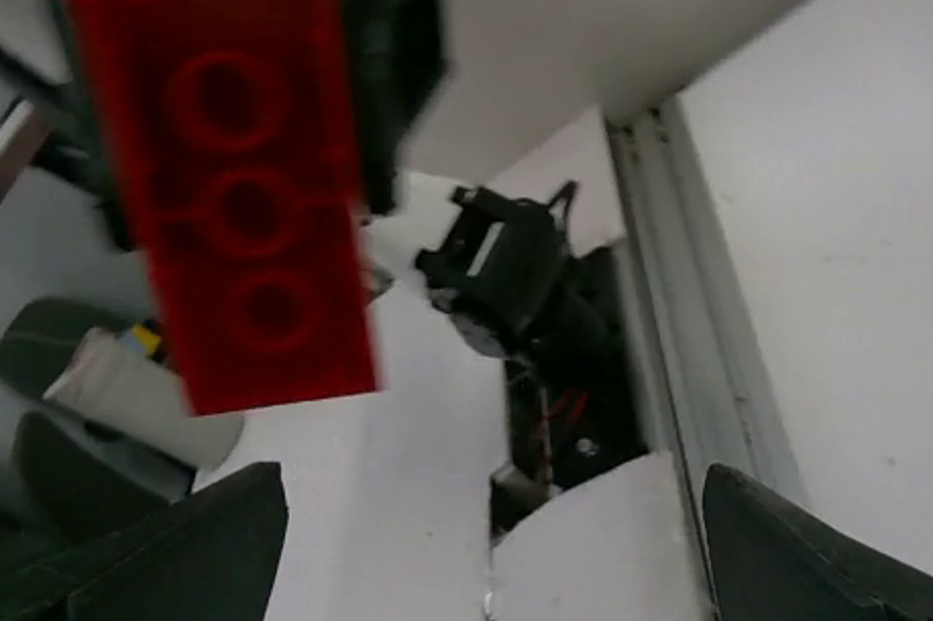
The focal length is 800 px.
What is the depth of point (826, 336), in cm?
45.3
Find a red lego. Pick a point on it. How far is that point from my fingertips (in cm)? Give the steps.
Where the fingertips would meet: pixel (491, 482), depth ~ 14.9 cm
Red lego: pixel (216, 70), depth ~ 11.0 cm
Ahead = object depth - fingertip depth = 11.0 - 14.9 = -3.9 cm
Right of the fingertips ~ -3.6 cm
Down from the fingertips ~ -6.2 cm
Total distance = sqrt(ahead**2 + right**2 + down**2) = sqrt((-3.9)**2 + (-3.6)**2 + (-6.2)**2) = 8.2 cm
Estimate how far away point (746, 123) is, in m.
0.60
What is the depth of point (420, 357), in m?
0.74
